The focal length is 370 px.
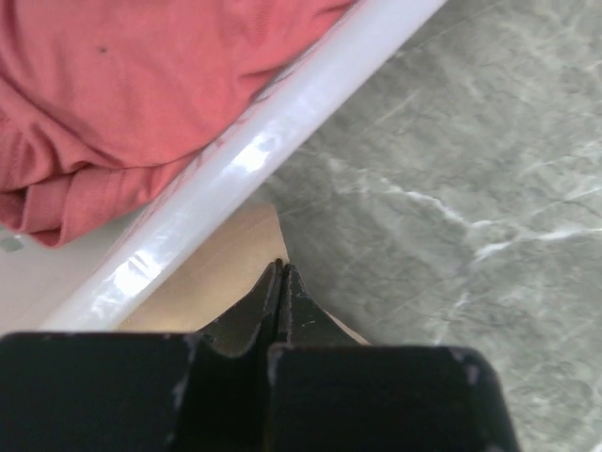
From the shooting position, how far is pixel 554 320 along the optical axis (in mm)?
213

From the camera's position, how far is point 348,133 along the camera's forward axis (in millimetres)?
197

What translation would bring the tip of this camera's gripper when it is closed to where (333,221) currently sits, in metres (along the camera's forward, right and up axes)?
(0.051, 0.024, 0.021)

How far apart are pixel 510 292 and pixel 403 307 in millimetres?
63

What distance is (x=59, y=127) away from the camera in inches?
5.84

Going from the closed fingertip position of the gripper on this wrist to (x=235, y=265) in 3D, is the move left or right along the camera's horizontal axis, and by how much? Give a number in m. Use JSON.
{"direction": "left", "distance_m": 0.027}

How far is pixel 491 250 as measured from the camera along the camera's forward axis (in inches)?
8.16

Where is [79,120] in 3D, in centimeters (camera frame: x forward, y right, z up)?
(15.8, -9.6, 4.7)

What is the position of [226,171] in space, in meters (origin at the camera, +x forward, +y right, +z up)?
(0.091, -0.018, 0.014)

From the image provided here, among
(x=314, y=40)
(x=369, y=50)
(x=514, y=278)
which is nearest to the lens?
(x=369, y=50)

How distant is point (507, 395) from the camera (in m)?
0.21

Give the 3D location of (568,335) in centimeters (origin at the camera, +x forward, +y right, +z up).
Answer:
(21.5, 15.9, -6.3)

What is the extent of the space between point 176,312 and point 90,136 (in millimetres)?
95

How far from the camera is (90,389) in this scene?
1.21 inches

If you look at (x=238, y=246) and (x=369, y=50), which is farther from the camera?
(x=238, y=246)

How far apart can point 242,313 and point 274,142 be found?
4.3 cm

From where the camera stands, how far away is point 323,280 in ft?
0.67

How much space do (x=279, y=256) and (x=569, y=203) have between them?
0.551 ft

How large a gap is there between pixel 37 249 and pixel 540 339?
284 mm

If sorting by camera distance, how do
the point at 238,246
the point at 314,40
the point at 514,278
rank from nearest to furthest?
the point at 314,40
the point at 238,246
the point at 514,278

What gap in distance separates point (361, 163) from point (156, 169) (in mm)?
105

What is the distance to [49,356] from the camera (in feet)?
0.11

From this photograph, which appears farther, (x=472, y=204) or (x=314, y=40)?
(x=472, y=204)

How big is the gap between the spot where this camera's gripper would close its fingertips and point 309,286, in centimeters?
5.6

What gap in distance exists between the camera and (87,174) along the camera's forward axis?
16.4 centimetres

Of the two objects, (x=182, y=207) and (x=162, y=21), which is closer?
(x=182, y=207)

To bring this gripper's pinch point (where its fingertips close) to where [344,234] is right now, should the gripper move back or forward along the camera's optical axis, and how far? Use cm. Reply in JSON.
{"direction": "forward", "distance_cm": 5.2}
